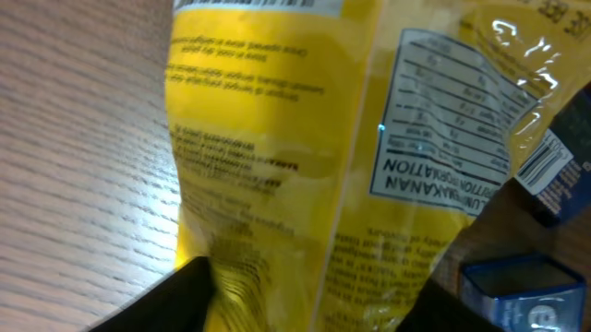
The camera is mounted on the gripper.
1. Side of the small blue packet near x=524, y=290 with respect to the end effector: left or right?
In this image, the small blue packet near x=524, y=290 sits on the gripper's right.
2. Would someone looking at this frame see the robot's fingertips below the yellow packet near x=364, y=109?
Yes.
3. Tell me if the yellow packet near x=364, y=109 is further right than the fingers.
yes
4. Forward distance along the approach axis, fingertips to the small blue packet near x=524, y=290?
The forward offset of the small blue packet near x=524, y=290 from the gripper's fingertips along the approach axis is 8 millimetres.
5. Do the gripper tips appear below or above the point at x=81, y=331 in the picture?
The gripper tips appear above the point at x=81, y=331 in the picture.
